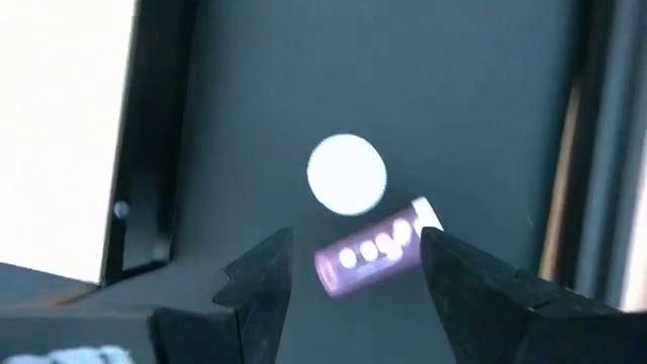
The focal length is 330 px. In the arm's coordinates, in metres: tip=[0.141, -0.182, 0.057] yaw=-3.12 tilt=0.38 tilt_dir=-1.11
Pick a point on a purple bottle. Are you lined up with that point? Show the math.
Purple bottle: pixel (369, 254)
Spot straight below the gripper: (365, 215)
Offset right in the image: about 0.003 m
Offset up in the image: about -0.018 m
Image right, in the arm's axes = (cos(yaw), sin(yaw)) = (cos(-3.12), sin(-3.12)) = (-1.000, -0.022)
Image up, in the arm's axes = (-sin(yaw), cos(yaw)) = (0.022, -1.000)
Move = offset right * image right + offset up * image up = 0.003 * (-1.000, -0.022) + (-0.018) * (0.022, -1.000) = (-0.003, 0.018) m
Target = tip + move = (0.141, -0.182) + (-0.003, 0.018) = (0.138, -0.164) m
Length of the move = sqrt((-0.003)^2 + 0.018^2) = 0.018 m
Lined up (within 0.02 m)? 0.018 < 0.02, so yes
